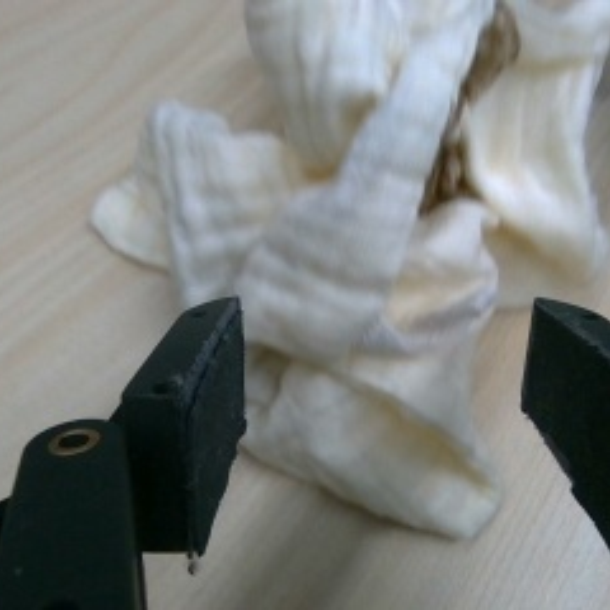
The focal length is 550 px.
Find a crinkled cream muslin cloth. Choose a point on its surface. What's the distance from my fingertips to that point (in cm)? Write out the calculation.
Where the fingertips would meet: pixel (385, 342), depth: about 11.4 cm
Crinkled cream muslin cloth: pixel (372, 336), depth: about 13.2 cm
Ahead = object depth - fingertip depth = 13.2 - 11.4 = 1.8 cm
Right of the fingertips: about -0.2 cm
Down from the fingertips: about 0.0 cm
Total distance = sqrt(ahead^2 + right^2 + down^2) = sqrt(1.8^2 + (-0.2)^2 + 0.0^2) = 1.8 cm
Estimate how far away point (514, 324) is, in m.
0.163
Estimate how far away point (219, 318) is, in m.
0.089
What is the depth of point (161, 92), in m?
0.201
